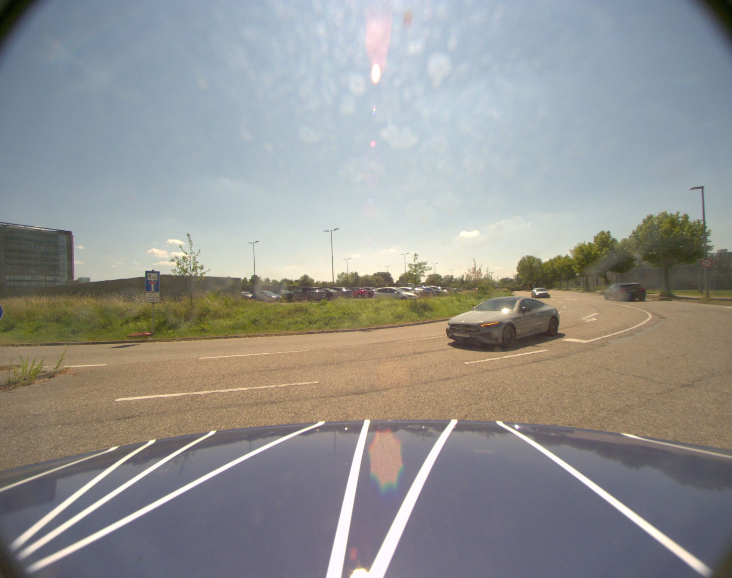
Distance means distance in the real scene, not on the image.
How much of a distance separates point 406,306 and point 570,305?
1616 cm

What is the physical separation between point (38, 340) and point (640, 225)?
4291 centimetres

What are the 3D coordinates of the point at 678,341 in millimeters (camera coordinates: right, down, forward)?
(9602, 1532, 7932)

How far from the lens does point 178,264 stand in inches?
513

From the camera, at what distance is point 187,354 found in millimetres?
8585

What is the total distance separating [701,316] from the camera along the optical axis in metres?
12.9

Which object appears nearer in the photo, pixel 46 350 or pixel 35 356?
pixel 35 356

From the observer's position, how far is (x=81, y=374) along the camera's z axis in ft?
21.1

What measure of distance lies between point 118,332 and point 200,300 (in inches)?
162

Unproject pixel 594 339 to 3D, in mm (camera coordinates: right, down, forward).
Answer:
(7764, 1613, 8809)

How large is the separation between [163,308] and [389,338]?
1208cm

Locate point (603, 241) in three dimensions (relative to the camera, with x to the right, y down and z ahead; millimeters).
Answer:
(33251, -7145, 36201)

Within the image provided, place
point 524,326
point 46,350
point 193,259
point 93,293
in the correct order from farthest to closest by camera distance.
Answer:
point 93,293 → point 193,259 → point 46,350 → point 524,326

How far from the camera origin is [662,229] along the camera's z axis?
71.9 feet

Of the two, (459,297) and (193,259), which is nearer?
(193,259)

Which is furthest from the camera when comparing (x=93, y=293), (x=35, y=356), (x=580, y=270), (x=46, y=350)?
(x=580, y=270)

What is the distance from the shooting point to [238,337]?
11.4 meters

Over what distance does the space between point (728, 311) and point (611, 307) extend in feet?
18.1

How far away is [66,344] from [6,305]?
341 inches

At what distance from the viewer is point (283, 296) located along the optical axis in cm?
2928

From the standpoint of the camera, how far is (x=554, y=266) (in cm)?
6358

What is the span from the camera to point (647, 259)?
24.6 m

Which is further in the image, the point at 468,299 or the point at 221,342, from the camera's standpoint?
the point at 468,299
